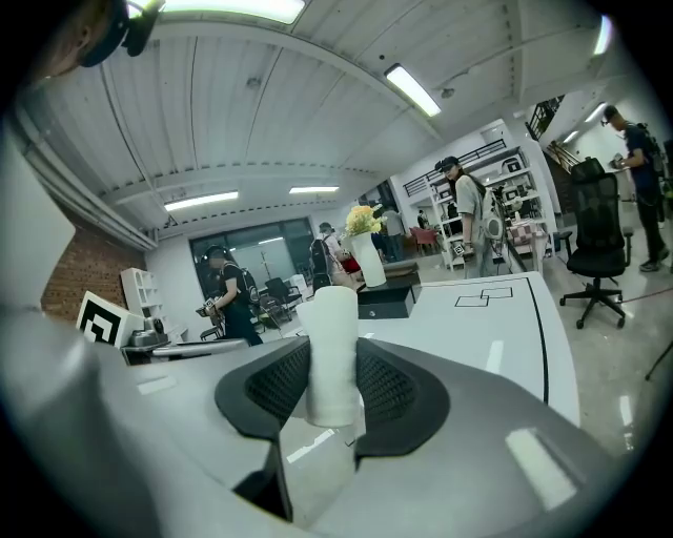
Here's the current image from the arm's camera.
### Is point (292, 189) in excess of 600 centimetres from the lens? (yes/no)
no

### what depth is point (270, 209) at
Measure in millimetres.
4223 millimetres

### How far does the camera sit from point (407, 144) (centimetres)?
282.6 centimetres

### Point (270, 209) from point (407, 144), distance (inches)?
152.4 inches

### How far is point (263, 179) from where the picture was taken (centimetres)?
274.6 centimetres

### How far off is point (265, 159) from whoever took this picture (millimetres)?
2210 millimetres

